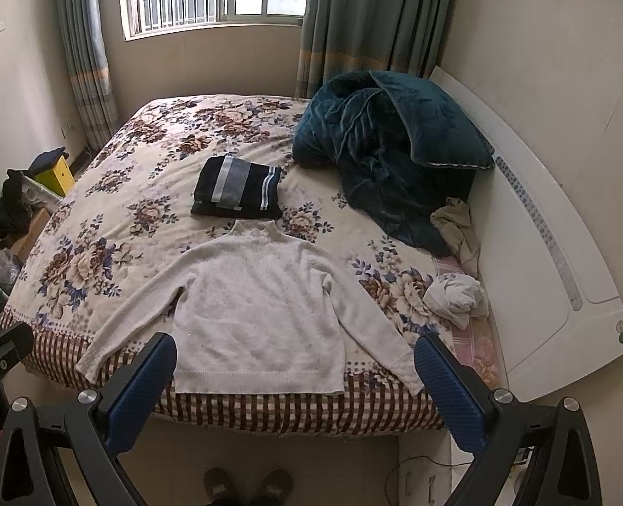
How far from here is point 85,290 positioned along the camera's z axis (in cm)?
57.0

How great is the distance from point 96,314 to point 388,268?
0.780 m

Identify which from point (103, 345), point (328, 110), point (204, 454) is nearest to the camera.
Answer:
point (103, 345)

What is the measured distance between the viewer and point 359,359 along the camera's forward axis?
57.4 cm

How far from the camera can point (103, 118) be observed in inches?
58.34

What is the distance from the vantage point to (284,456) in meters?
0.735

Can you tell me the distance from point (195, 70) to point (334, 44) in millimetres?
916

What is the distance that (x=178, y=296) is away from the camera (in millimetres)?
607

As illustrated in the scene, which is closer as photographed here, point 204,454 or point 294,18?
point 204,454

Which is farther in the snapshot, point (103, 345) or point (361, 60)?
point (361, 60)

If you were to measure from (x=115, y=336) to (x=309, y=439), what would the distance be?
0.678 metres

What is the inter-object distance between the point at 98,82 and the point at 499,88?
7.360 feet

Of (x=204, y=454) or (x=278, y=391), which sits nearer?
(x=278, y=391)

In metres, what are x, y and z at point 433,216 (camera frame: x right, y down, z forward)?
(0.404, -0.120, 0.859)

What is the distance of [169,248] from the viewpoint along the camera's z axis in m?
0.691

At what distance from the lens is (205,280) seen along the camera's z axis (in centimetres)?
63.6

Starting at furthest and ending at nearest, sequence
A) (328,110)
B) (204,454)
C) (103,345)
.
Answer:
(328,110)
(204,454)
(103,345)

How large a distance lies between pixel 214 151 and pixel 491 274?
1072 mm

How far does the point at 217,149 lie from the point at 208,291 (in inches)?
25.12

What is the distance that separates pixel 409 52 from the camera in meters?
1.151

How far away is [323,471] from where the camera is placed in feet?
2.350

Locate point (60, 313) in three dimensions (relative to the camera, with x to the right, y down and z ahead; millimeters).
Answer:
(-666, 164, 512)

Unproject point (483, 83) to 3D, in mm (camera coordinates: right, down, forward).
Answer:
(689, -659, 802)
